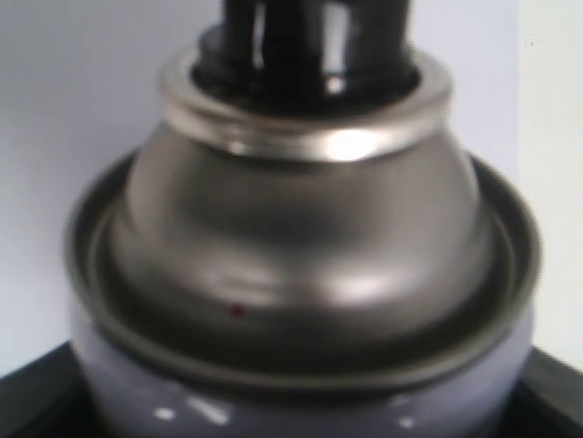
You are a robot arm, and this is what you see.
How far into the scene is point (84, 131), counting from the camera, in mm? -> 155 mm
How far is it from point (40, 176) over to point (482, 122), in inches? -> 6.6 in
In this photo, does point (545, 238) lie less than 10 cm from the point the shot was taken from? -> no
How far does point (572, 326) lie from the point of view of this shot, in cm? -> 24.4 cm
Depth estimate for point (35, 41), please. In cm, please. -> 14.7 cm
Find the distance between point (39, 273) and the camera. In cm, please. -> 15.7 cm
